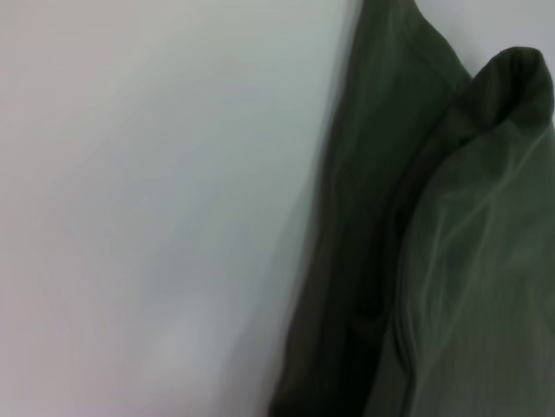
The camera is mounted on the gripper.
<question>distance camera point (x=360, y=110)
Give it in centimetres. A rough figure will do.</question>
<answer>Approximately 22 cm</answer>
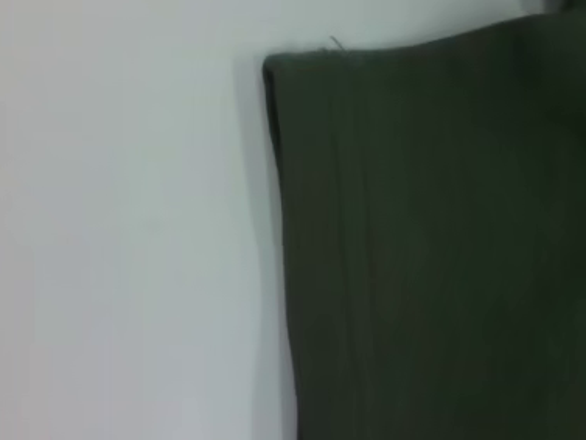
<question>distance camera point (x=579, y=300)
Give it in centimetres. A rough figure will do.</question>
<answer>Approximately 22 cm</answer>
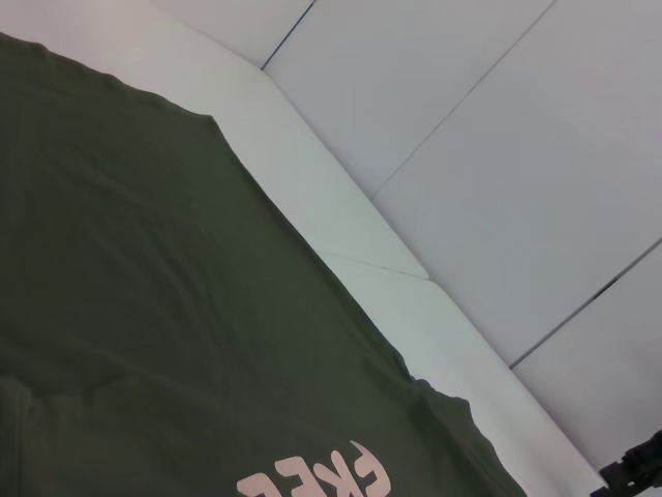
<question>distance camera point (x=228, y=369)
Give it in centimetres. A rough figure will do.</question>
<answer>Approximately 45 cm</answer>
